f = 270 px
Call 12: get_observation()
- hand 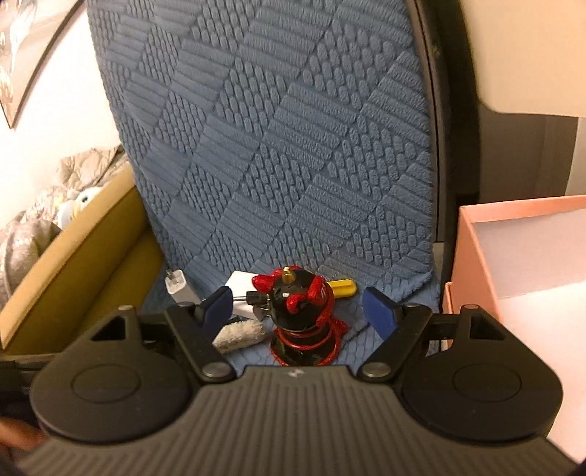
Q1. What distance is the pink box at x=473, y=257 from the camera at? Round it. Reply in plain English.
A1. Along the camera's viewing axis, the pink box at x=473, y=257 is 0.14 m out.

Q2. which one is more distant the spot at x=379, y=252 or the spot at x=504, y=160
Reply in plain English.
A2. Between the spot at x=379, y=252 and the spot at x=504, y=160, the one lying at greater depth is the spot at x=379, y=252.

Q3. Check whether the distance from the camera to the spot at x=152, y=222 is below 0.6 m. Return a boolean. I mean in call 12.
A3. true

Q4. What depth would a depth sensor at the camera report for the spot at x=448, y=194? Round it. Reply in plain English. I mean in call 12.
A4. The distance from the camera to the spot at x=448, y=194 comes out to 0.20 m.

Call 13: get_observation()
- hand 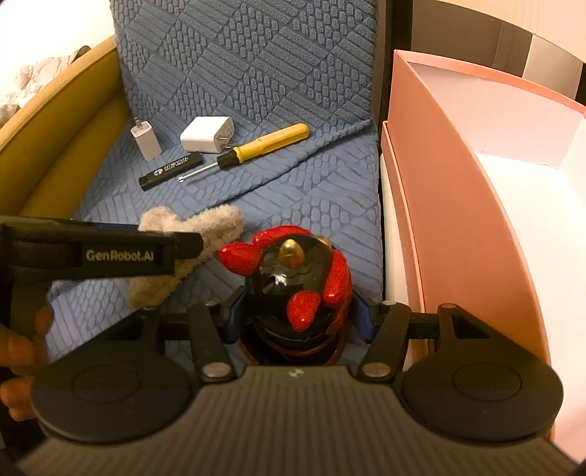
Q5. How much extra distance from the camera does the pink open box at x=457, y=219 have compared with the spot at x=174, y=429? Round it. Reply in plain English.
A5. The depth of the pink open box at x=457, y=219 exceeds that of the spot at x=174, y=429 by 0.08 m.

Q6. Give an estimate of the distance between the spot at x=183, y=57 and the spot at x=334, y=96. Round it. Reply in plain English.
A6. distance from the spot at x=183, y=57 to the spot at x=334, y=96 is roughly 0.20 m

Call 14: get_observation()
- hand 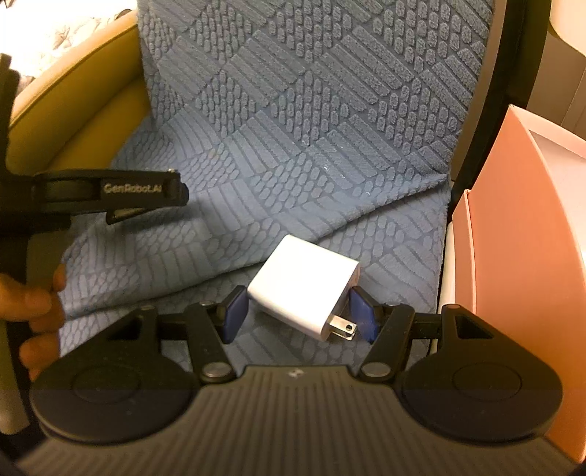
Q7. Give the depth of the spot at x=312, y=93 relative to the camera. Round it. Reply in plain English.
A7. The spot at x=312, y=93 appears at a camera distance of 0.22 m.

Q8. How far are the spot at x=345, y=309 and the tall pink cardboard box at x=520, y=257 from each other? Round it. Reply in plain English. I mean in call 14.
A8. Between the spot at x=345, y=309 and the tall pink cardboard box at x=520, y=257, the distance is 0.11 m.

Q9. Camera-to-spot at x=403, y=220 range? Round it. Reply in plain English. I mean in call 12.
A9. Relative to the camera, the spot at x=403, y=220 sits at a depth of 0.23 m.

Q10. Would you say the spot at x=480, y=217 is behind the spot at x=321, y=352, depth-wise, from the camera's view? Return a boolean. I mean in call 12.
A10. false

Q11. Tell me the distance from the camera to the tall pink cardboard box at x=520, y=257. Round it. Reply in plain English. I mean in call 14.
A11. The camera is separated from the tall pink cardboard box at x=520, y=257 by 0.10 m.

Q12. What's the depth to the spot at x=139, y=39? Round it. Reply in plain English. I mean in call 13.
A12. The distance from the camera to the spot at x=139, y=39 comes out to 0.25 m.

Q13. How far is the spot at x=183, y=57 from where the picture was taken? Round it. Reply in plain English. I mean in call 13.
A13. The spot at x=183, y=57 lies at roughly 0.28 m from the camera.

